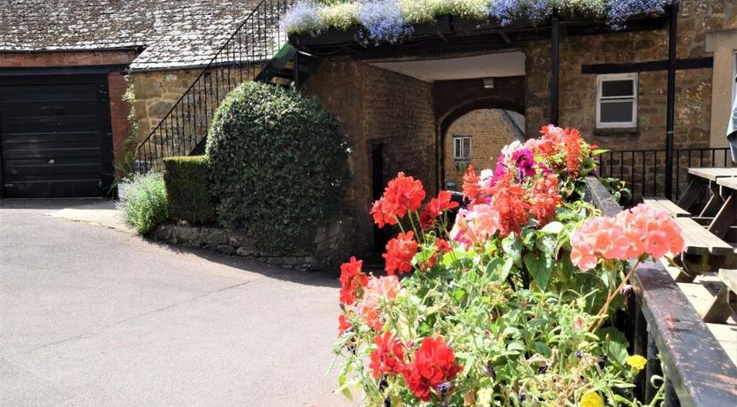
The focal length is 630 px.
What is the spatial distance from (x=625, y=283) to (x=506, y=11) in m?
6.41

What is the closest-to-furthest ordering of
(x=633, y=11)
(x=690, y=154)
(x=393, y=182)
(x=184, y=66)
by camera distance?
(x=393, y=182)
(x=633, y=11)
(x=690, y=154)
(x=184, y=66)

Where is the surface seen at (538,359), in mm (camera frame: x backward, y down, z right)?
(-2291, 569, 621)

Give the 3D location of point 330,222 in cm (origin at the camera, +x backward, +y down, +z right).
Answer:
(-974, 29, -60)

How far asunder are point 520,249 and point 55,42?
14276 millimetres

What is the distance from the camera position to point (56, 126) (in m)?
14.5

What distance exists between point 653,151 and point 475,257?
7.31m

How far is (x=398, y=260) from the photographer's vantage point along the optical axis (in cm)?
298

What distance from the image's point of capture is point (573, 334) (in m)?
2.24

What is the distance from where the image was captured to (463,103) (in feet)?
50.0

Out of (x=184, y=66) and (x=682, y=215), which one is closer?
(x=682, y=215)

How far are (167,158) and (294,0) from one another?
366 centimetres

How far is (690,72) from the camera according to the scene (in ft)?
29.5

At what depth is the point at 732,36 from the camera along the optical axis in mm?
8734

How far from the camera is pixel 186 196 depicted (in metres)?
9.78

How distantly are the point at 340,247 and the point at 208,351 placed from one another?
464 cm

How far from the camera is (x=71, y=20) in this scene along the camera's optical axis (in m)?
15.0

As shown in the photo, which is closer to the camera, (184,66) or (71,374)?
(71,374)

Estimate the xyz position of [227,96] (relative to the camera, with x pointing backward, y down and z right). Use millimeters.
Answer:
(-9820, -1666, -2206)

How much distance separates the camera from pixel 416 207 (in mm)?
3129

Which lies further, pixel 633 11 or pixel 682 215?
pixel 633 11

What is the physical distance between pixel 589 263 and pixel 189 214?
8.50 meters

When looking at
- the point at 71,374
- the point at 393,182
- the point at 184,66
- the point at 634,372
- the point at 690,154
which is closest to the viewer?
the point at 634,372
